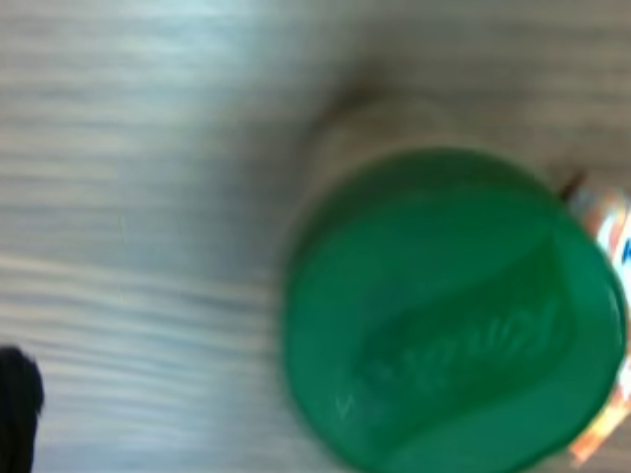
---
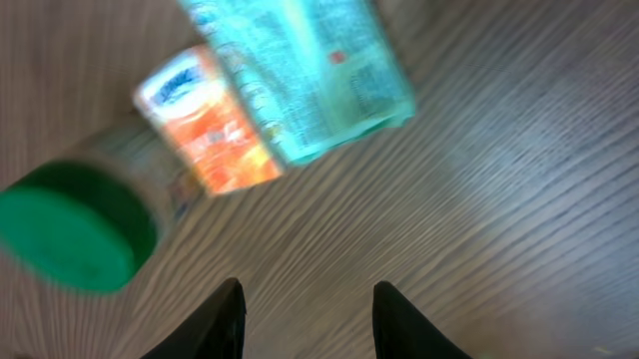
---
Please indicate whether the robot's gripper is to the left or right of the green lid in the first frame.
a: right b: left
b

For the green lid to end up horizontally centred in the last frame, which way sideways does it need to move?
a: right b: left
a

